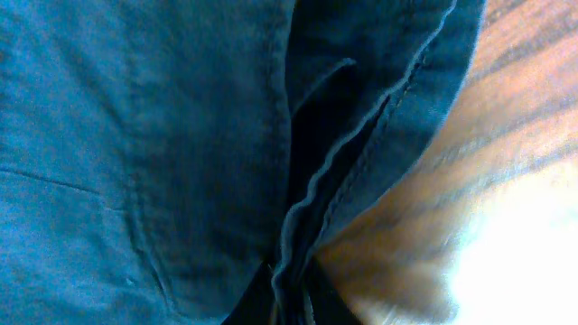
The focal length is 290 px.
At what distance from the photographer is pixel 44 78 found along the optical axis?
0.410 ft

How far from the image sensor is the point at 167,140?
0.367 ft

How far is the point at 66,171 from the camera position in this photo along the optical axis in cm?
12.5

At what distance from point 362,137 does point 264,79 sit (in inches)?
1.53

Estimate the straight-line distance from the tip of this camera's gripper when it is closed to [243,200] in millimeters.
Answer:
28

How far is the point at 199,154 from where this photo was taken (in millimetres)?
109

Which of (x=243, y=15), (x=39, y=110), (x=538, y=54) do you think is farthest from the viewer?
(x=39, y=110)

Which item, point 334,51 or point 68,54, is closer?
point 334,51

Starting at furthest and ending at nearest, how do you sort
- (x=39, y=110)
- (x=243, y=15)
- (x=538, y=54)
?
(x=39, y=110) > (x=243, y=15) > (x=538, y=54)

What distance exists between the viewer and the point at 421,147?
0.09m

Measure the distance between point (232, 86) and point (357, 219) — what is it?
0.06m

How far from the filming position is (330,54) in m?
0.10

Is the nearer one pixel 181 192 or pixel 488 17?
pixel 488 17

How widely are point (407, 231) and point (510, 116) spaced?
0.04 metres

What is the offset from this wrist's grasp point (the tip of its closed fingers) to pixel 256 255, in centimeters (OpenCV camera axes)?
(-1.1, -0.1, 0.8)

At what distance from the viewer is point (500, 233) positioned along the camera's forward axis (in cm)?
8.7

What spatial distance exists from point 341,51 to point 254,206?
6.0 cm

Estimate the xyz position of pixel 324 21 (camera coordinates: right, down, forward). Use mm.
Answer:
(11, -46, 95)

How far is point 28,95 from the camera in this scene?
0.13 metres

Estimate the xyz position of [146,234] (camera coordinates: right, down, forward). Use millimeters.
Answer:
(-58, 28, 116)

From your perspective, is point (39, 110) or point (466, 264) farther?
point (39, 110)

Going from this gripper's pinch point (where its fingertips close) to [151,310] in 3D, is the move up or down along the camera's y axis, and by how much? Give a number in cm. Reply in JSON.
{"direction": "down", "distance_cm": 2.7}

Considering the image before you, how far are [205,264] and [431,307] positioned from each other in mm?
80

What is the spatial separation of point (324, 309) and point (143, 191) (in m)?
0.09

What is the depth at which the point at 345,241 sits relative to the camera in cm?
9.9

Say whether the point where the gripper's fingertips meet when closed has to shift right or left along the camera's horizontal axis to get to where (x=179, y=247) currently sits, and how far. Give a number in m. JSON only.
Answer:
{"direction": "left", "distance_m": 0.042}

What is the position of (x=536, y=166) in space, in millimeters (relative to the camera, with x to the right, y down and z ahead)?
(69, 1, 82)
